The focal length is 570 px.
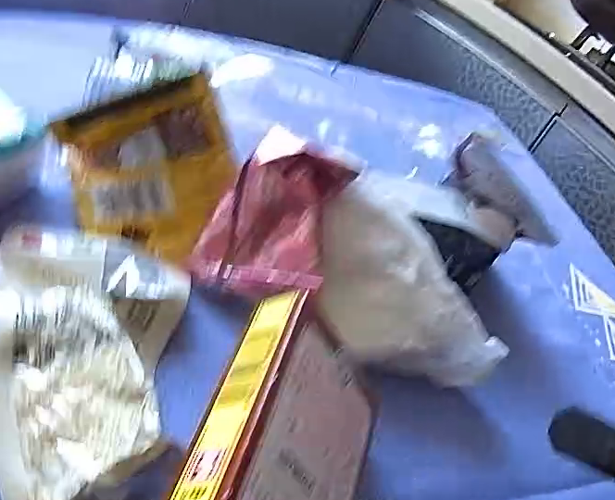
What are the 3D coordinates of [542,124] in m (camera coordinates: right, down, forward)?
(0.358, -0.206, 0.812)

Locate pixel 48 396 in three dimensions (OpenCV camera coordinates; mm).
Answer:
(-81, 44, 161)

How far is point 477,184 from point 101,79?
0.207 m

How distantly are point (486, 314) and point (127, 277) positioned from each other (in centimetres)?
21.9

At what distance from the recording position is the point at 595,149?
0.760 meters

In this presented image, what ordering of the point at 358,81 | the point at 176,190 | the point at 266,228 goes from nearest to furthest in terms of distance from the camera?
the point at 266,228 < the point at 176,190 < the point at 358,81

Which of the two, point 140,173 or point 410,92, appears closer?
point 140,173

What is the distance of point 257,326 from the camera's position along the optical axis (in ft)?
0.624

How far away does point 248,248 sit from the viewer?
0.761ft

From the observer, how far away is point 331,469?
16.6 cm

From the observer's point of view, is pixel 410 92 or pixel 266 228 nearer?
pixel 266 228

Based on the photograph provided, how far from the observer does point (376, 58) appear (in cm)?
99.5

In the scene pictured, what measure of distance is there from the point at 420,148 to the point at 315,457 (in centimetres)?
36.1

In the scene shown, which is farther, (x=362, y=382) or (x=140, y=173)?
(x=140, y=173)

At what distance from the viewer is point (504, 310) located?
0.347 m

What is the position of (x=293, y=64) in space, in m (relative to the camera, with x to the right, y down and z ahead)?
(-0.010, -0.171, 0.501)

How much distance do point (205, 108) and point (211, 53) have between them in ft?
0.731

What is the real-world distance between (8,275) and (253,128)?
21.5cm

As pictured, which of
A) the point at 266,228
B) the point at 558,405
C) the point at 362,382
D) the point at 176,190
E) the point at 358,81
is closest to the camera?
the point at 362,382

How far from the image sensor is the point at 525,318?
0.354m

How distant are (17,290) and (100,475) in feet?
0.256

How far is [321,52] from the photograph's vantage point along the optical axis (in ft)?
3.230

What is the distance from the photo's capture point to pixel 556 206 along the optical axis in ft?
1.760
